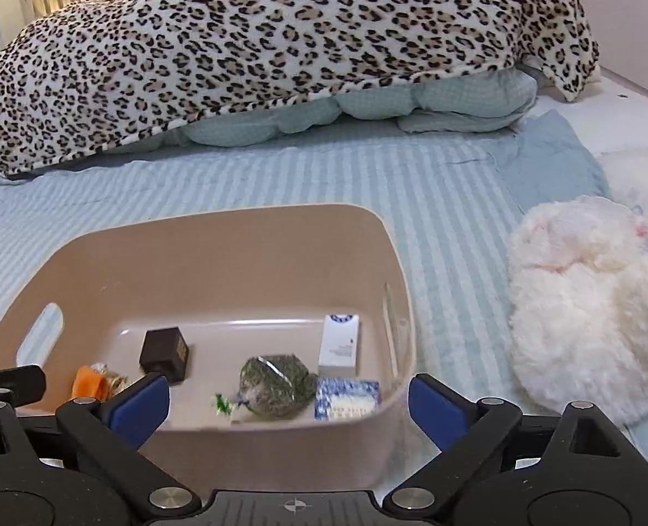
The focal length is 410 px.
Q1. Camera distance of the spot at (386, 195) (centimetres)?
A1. 55.0

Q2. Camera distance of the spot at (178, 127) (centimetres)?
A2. 68.6

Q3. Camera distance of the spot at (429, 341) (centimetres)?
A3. 34.8

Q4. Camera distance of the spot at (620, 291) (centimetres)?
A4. 23.6

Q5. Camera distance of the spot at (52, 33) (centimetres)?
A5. 62.5

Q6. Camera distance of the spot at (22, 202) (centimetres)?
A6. 64.6

